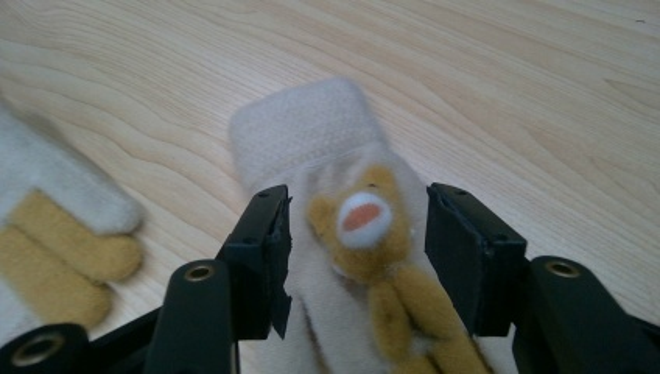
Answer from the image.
(1) Given the point at (25, 329) and the point at (365, 61), return the one closer to the camera.
a: the point at (25, 329)
b: the point at (365, 61)
Solution: a: the point at (25, 329)
